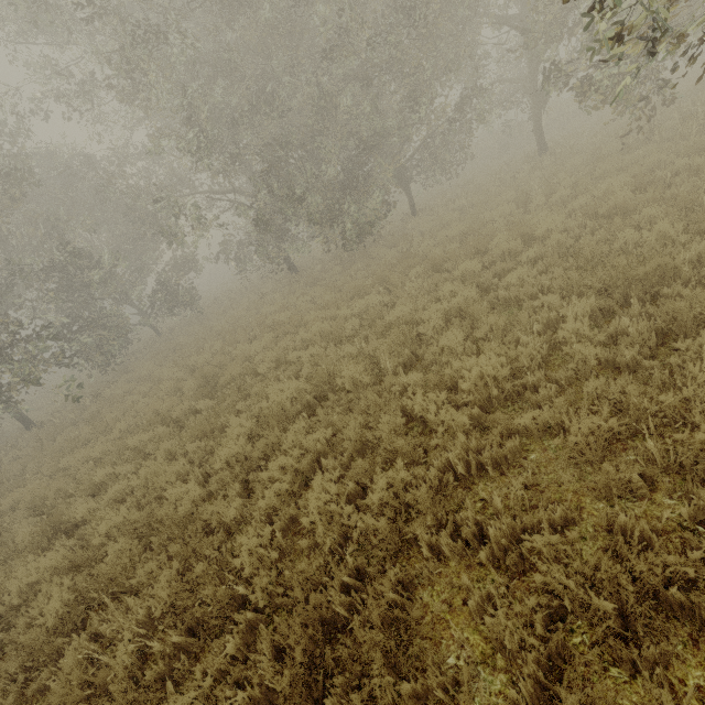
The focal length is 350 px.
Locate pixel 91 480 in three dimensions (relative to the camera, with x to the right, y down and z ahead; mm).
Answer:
(-5947, 2930, 8047)

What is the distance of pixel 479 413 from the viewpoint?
462cm

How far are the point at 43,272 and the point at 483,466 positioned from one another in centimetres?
1772

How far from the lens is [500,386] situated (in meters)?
4.73

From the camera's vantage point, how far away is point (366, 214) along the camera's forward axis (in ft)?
45.5

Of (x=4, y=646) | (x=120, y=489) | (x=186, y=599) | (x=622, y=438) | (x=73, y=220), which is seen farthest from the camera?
(x=73, y=220)

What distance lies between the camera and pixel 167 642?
3.69 metres

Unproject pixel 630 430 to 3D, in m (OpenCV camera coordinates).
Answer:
(2.82, 0.79, 3.58)

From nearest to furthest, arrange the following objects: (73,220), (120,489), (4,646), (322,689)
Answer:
(322,689), (4,646), (120,489), (73,220)

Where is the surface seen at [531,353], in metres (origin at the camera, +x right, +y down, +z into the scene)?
(2.52, 0.01, 4.97)

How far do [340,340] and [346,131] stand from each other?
26.4 feet

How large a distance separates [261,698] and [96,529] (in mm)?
4867

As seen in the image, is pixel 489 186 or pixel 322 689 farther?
pixel 489 186

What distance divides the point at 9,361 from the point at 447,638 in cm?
1494

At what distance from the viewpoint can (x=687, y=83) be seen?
49.9 feet

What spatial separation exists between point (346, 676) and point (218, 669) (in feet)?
4.87

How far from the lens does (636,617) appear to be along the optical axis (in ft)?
8.23

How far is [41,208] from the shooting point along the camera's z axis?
55.2 ft

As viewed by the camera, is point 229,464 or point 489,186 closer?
point 229,464

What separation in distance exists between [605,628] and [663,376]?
2816mm

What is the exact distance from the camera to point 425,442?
443 cm

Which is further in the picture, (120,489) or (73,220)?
(73,220)

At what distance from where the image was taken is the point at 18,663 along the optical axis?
4469mm
